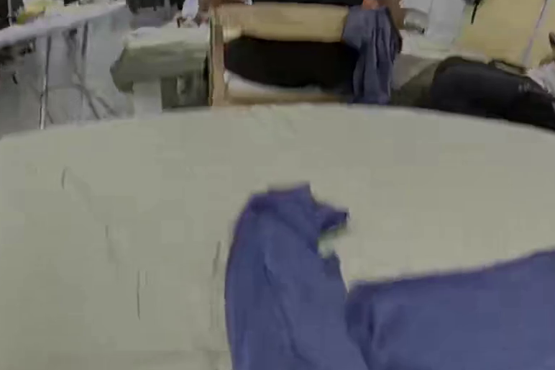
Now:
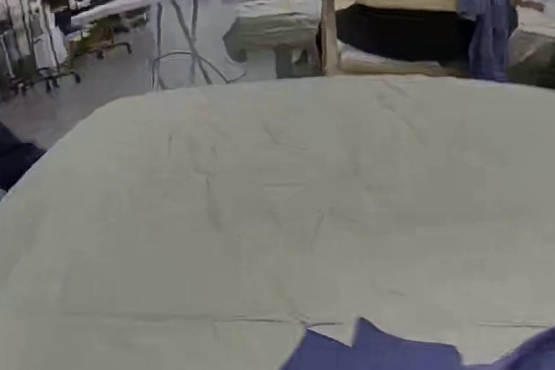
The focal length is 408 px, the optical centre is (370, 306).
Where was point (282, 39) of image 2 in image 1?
[169, 69]
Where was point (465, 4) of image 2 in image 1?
[351, 31]
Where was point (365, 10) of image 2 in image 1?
[253, 40]
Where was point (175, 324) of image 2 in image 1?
[80, 367]
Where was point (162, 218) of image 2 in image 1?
[57, 258]
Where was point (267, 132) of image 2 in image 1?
[157, 166]
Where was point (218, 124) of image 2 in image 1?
[108, 158]
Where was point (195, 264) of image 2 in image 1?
[94, 304]
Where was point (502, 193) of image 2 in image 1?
[389, 214]
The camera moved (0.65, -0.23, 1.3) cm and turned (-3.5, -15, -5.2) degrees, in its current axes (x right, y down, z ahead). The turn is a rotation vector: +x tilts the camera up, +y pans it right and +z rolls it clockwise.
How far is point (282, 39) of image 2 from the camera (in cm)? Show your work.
In image 1: (169, 69)
Lens distortion: too large to triangulate
Depth by eye ≈ 157.0 cm
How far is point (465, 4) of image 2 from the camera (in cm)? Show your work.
In image 1: (351, 31)
Lens distortion: too large to triangulate
Depth by eye ≈ 86.8 cm
